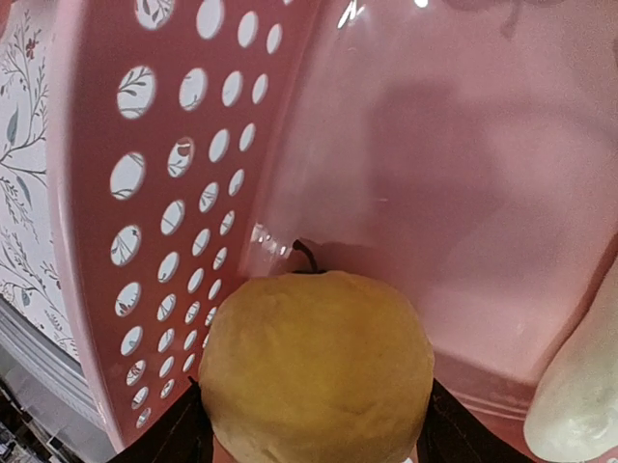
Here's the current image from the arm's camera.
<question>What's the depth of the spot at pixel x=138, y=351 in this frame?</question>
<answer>0.076 meters</answer>
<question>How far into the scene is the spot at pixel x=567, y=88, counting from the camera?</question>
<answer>0.078 meters</answer>
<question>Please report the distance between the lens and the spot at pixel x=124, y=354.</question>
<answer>0.069 meters</answer>
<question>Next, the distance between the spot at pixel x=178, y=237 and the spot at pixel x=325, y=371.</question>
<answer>0.048 meters</answer>
